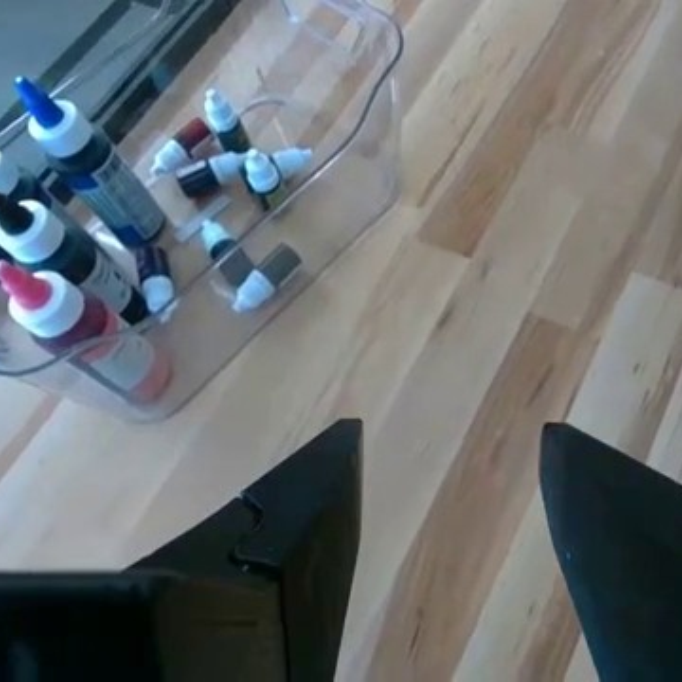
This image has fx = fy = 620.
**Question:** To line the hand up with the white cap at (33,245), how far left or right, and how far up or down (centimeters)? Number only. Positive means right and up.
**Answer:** [-18.8, 0.2]

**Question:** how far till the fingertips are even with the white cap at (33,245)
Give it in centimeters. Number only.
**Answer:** 19.2

